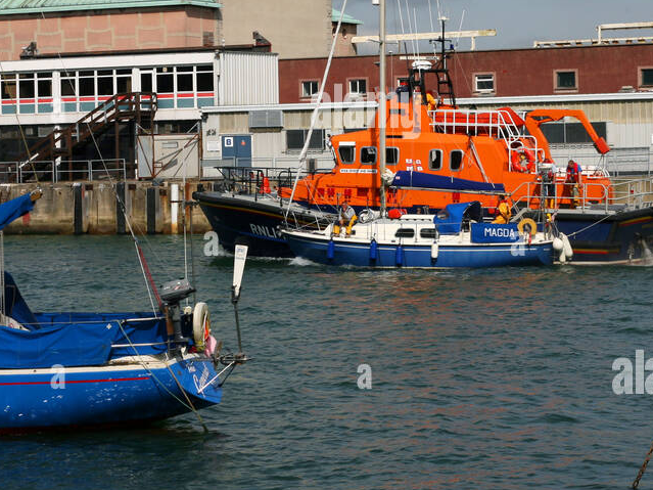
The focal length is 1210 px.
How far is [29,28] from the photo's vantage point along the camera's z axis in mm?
65765

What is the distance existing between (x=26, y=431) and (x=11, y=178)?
39.7 meters

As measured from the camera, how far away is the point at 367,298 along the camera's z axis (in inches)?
1144

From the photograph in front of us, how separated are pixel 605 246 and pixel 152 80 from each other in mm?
27795

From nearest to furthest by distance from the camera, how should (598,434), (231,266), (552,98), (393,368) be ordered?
(598,434) < (393,368) < (231,266) < (552,98)

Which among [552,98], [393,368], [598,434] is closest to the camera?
[598,434]

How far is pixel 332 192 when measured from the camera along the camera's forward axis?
3702 cm

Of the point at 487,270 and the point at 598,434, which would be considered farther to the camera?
the point at 487,270

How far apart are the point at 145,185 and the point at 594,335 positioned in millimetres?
30197

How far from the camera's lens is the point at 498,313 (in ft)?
86.5

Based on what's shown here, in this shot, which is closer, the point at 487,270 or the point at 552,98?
the point at 487,270

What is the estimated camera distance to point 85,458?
15834mm

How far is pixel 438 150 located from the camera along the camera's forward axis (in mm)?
35895

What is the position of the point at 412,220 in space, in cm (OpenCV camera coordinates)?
(237, -68, 3335)

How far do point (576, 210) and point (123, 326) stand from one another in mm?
19793

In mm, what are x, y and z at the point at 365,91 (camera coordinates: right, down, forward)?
(1815, -7168, 56197)

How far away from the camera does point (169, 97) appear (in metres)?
55.6

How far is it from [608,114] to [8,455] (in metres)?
37.0

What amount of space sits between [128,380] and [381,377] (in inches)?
201

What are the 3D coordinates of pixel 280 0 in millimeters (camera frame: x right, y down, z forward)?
(-2703, -14291, 70100)

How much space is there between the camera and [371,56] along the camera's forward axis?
2199 inches

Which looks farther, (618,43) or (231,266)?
(618,43)

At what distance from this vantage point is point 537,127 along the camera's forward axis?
37700 millimetres
